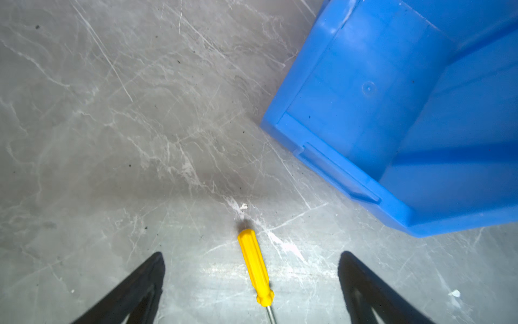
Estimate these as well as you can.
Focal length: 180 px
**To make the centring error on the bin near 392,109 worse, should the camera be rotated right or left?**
left

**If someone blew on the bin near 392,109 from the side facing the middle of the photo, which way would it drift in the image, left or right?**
right

